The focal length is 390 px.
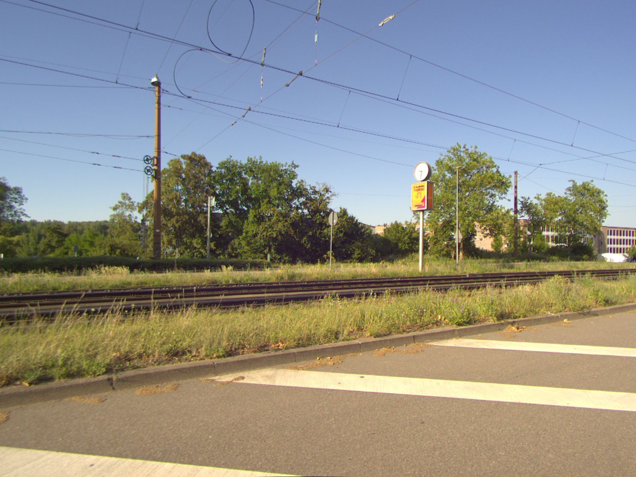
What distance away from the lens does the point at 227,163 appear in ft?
141

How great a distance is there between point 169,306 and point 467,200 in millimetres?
43172

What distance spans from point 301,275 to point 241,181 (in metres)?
31.5

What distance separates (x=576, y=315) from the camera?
8.26 meters

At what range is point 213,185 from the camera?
134 feet

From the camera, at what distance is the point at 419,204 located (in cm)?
1943

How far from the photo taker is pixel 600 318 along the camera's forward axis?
8142 mm

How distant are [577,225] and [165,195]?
183 ft

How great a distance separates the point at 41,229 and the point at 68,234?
3739 millimetres

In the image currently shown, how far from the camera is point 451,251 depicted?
166ft

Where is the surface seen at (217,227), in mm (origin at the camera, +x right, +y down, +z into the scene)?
(-11035, -1095, 42603)

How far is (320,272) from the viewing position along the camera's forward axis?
1563 centimetres

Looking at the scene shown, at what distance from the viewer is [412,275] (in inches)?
665

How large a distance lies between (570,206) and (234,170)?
4996 centimetres

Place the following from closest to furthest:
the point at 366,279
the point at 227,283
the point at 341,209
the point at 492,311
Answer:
the point at 492,311 → the point at 227,283 → the point at 366,279 → the point at 341,209

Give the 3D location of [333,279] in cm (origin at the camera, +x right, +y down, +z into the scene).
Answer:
(59, 154, 1541)

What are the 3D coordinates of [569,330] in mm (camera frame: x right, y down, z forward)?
(4330, 1532, 6897)

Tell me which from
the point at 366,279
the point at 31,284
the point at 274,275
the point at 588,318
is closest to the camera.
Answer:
the point at 588,318

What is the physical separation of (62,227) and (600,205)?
8518cm

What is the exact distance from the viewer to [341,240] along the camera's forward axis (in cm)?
4871

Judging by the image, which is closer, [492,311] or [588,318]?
[492,311]

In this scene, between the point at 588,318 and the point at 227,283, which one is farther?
the point at 227,283

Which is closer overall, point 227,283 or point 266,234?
point 227,283
